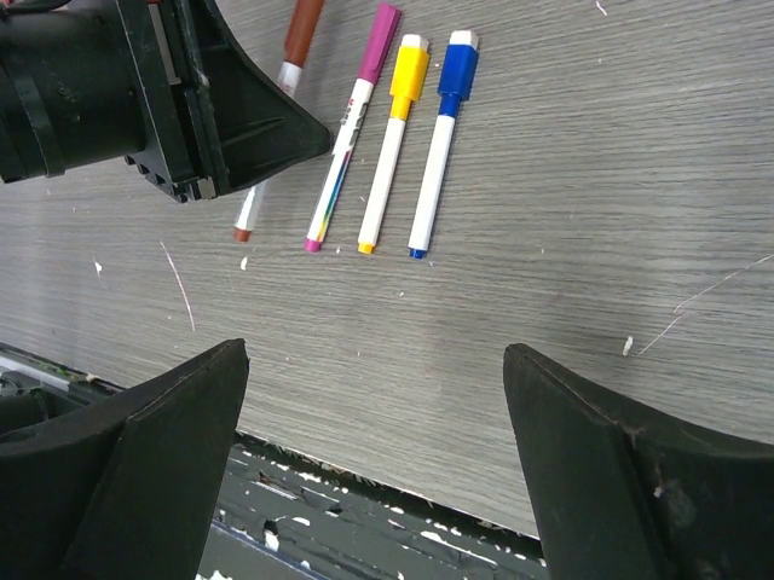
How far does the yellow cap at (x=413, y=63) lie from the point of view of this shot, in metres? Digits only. 0.24
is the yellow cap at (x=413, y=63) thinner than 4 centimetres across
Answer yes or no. yes
